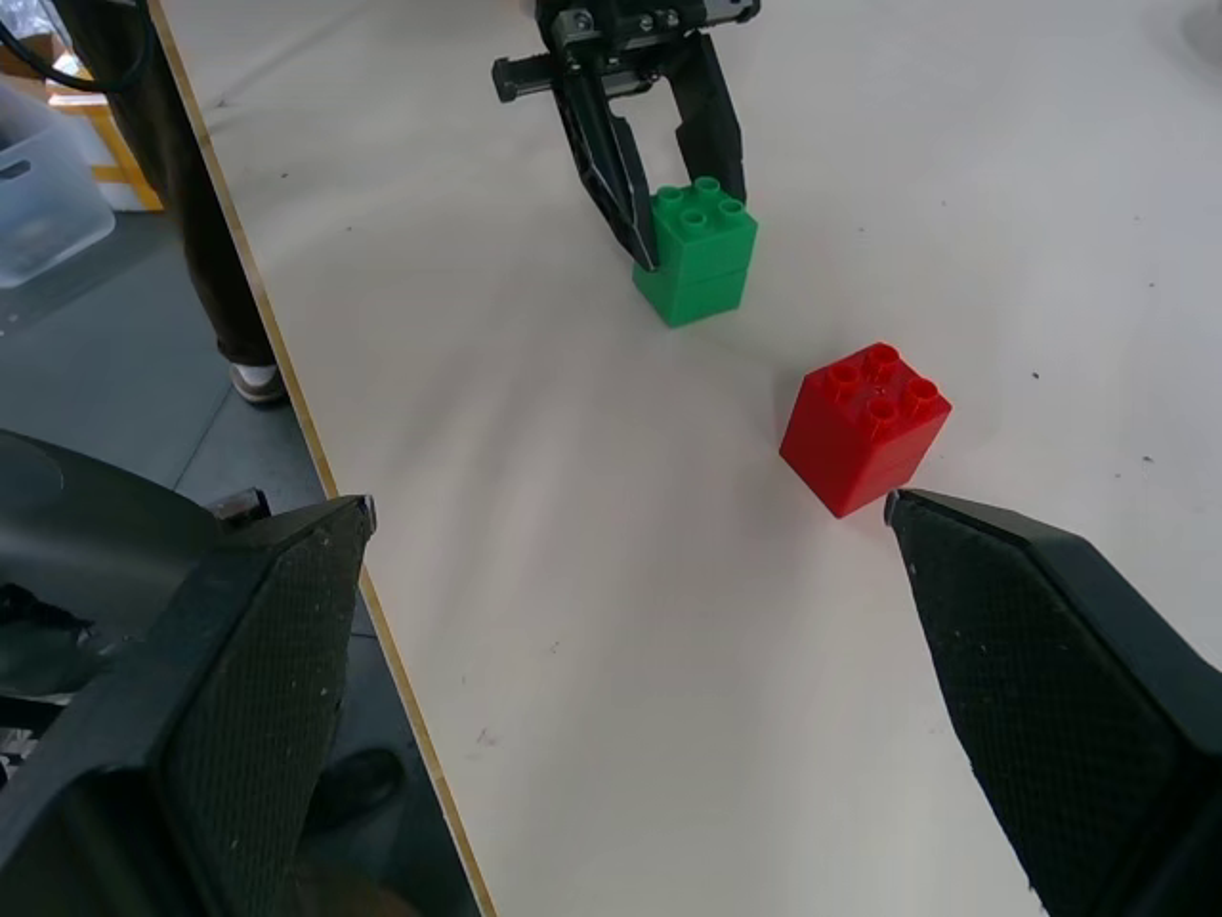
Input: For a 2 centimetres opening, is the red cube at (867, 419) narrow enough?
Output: no
